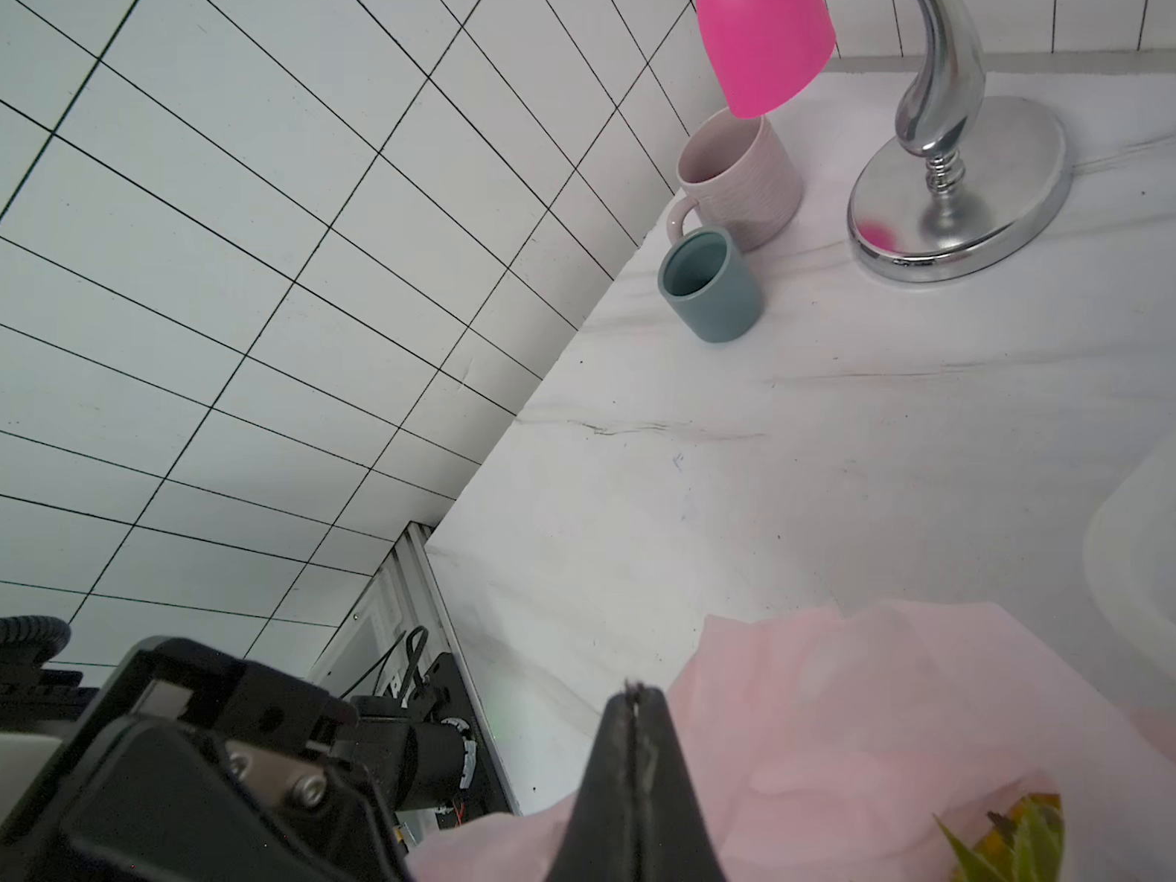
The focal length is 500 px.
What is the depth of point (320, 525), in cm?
59.5
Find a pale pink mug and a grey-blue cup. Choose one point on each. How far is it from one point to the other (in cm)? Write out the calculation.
Pale pink mug: at (740, 179), depth ≈ 44.3 cm
Grey-blue cup: at (710, 288), depth ≈ 41.8 cm
Gap across the image ≈ 10.2 cm
Depth gap = 44.3 − 41.8 = 2.5 cm
Total distance = √(gap across the image² + depth gap²) = √(10.2² + 2.5²) = 10.5 cm
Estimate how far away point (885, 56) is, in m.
0.52
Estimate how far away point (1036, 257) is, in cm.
34.5
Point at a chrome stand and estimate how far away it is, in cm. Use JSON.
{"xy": [938, 216], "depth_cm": 37.8}
